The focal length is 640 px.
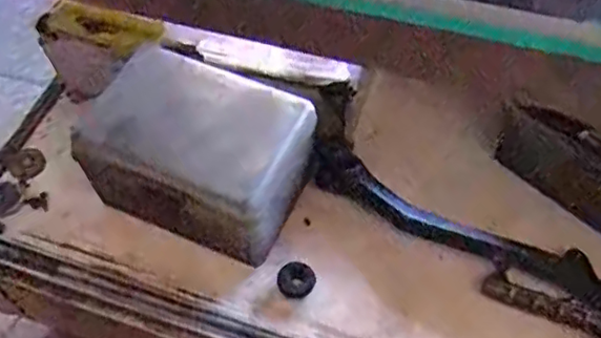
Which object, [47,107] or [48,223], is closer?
[48,223]

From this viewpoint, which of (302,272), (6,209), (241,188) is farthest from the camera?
(6,209)

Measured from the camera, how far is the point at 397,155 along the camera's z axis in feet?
1.299

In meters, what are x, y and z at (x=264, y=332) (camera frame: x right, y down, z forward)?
(-0.020, 0.089, 0.349)

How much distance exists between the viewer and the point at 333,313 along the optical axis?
0.353 m

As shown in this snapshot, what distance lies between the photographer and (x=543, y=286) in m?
0.346

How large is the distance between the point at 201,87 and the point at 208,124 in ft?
0.073

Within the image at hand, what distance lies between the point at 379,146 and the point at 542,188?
0.099 meters

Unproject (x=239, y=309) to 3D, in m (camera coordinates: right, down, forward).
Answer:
(-0.034, 0.078, 0.357)

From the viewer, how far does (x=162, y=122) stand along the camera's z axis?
0.349 meters

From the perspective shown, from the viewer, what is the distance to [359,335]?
0.347 meters

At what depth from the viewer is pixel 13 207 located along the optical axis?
15.78 inches

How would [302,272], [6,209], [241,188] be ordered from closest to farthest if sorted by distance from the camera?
1. [241,188]
2. [302,272]
3. [6,209]

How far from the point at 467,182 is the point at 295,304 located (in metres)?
0.130

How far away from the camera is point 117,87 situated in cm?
36.2

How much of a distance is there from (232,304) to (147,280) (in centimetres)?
5.4

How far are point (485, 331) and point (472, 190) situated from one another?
0.292 ft

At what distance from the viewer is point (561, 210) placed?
1.234 feet

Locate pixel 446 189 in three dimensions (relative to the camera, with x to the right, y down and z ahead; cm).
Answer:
(9.0, 1.3, 39.7)

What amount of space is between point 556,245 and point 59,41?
32.9cm

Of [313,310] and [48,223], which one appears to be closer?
[313,310]

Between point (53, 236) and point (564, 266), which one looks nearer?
point (564, 266)

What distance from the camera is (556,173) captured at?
1.227 ft
